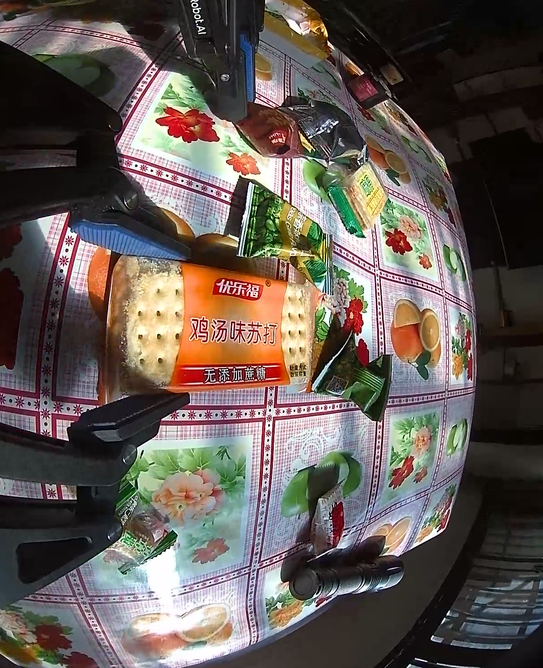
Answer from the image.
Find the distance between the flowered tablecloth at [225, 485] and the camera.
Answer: About 5.5 inches from the camera.
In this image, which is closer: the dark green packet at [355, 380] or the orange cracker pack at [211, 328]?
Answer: Going with the orange cracker pack.
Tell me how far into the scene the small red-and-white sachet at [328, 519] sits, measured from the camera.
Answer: The camera is 6.9 inches from the small red-and-white sachet at [328, 519].
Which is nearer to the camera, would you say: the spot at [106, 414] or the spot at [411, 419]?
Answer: The spot at [106, 414] sits closer.
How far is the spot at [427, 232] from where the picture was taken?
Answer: 12.1 inches.
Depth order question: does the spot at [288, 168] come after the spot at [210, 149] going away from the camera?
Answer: yes
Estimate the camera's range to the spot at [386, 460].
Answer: Looks like 9.0 inches.
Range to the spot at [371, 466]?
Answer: Somewhere near 8.7 inches.
